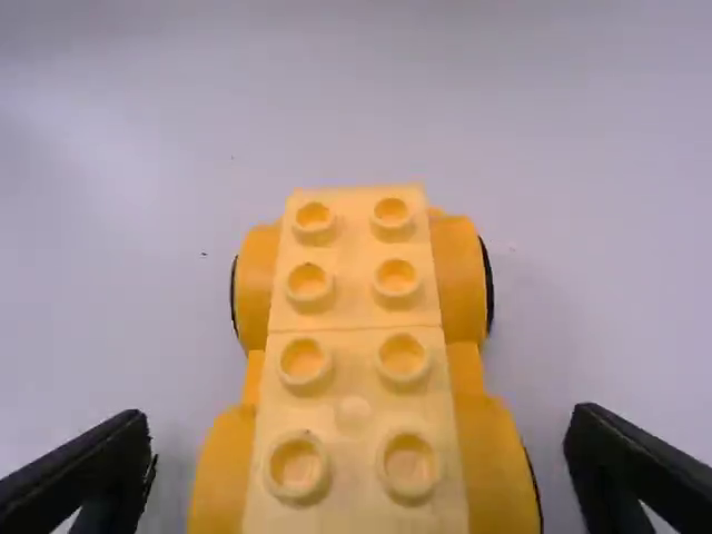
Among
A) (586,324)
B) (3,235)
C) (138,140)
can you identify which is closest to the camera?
(586,324)

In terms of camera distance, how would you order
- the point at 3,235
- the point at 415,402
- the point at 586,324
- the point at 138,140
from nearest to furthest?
1. the point at 415,402
2. the point at 586,324
3. the point at 3,235
4. the point at 138,140

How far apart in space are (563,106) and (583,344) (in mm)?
112

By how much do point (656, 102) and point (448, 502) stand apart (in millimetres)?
189

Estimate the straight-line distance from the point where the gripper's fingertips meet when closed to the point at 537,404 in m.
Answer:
0.04

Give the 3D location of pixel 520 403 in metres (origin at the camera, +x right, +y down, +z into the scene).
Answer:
(0.040, 0.032, 0.106)

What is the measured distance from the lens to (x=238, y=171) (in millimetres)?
167

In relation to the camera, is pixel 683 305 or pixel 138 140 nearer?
pixel 683 305

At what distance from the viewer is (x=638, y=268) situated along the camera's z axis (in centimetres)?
12.7

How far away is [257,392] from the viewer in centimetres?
8.8

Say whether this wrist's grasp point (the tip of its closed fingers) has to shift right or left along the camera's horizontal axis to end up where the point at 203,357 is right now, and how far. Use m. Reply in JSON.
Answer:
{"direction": "left", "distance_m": 0.043}

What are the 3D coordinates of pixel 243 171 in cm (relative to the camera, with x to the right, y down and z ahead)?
(-4.4, -3.8, 16.7)

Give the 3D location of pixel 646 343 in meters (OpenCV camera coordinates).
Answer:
(0.076, 0.019, 0.113)

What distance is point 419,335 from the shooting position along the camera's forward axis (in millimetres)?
75

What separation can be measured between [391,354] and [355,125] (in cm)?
13.0

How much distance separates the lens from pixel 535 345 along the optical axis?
115 millimetres

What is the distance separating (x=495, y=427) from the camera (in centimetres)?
7.2

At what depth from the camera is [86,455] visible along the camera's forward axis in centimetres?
7.4

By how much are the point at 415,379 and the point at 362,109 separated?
5.79 inches

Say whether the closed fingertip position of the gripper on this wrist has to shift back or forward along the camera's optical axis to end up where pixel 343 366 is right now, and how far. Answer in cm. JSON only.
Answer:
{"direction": "back", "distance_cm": 2.2}

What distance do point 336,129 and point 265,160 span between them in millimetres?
32

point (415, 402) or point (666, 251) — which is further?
point (666, 251)

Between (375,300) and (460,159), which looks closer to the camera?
(375,300)

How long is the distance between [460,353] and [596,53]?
0.19m

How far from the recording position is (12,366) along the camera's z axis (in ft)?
0.40

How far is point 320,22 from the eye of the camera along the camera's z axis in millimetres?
242

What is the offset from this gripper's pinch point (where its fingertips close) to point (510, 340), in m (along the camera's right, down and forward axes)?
(0.040, -0.017, 0.021)
